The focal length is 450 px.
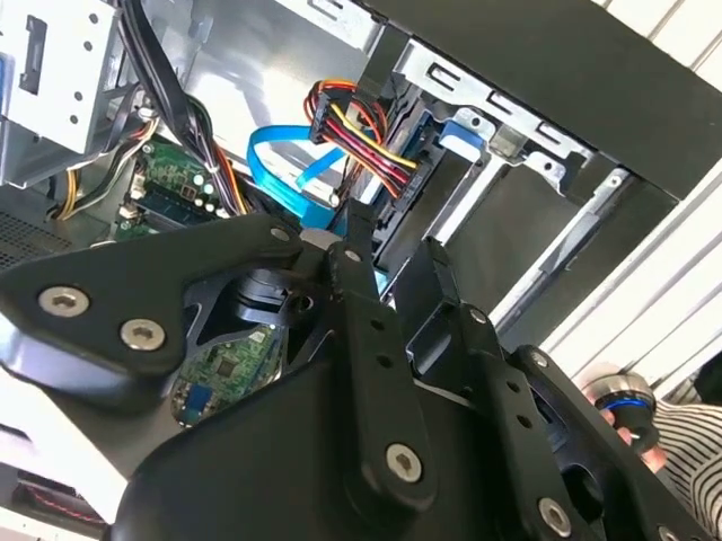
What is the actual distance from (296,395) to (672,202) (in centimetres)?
16.8

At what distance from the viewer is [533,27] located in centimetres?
14.4

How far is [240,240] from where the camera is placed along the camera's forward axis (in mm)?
103

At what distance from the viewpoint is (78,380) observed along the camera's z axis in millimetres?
64

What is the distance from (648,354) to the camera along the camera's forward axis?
42.3 centimetres

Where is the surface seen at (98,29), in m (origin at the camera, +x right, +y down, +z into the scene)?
(-0.095, -0.087, 0.162)

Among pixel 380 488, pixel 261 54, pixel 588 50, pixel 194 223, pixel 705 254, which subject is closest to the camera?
pixel 380 488

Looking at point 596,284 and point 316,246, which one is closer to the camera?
point 316,246

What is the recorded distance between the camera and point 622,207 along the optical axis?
6.84 inches

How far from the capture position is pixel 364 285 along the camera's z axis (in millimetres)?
109

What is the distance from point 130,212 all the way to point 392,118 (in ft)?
0.717

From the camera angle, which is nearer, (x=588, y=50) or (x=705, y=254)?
(x=588, y=50)

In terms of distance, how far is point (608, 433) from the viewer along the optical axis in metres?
0.102

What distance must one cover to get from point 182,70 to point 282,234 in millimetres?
204

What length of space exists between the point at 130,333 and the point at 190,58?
24.1cm

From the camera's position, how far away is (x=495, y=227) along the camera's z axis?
300 millimetres

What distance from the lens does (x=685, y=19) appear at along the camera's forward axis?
291 mm

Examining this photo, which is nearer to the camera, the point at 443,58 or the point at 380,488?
the point at 380,488

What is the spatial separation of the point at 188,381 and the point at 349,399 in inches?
16.67

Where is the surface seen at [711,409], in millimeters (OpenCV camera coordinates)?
(521, 211, 654)

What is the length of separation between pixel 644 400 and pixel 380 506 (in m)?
0.462

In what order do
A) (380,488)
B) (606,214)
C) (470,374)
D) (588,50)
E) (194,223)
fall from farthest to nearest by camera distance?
(194,223)
(606,214)
(588,50)
(470,374)
(380,488)

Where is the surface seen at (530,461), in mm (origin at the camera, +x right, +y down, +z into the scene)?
(30, 34, 77)
